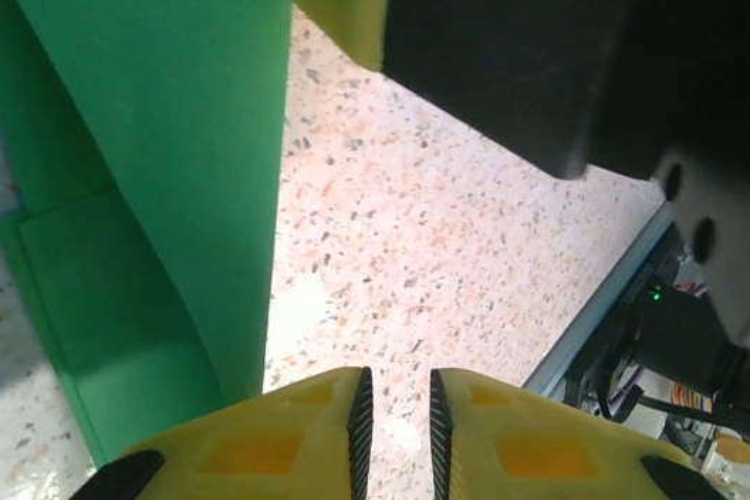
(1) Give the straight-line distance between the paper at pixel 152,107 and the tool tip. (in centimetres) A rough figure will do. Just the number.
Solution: 6
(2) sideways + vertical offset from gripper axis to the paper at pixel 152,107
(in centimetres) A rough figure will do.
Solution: left: 4, up: 4
